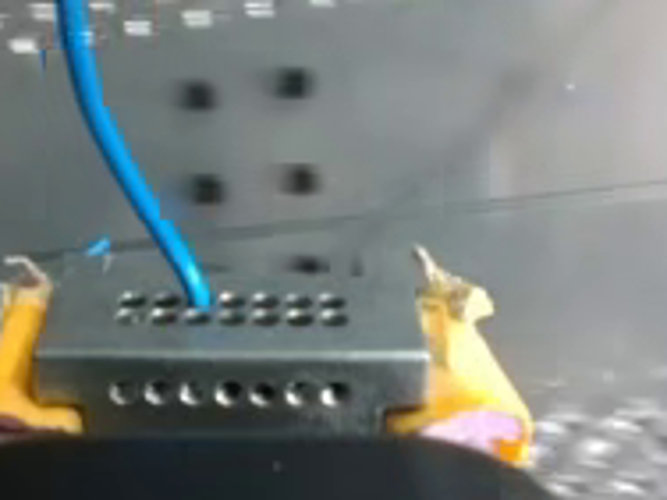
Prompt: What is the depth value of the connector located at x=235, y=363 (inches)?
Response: approximately 4.5 inches

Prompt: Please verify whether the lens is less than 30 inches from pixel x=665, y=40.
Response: yes

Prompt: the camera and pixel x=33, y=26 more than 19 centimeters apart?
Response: yes

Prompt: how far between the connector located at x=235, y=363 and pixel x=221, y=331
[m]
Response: approximately 0.006 meters

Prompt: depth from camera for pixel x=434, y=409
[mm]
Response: approximately 118 millimeters

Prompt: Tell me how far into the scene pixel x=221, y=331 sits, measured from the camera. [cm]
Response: approximately 11.8 centimeters

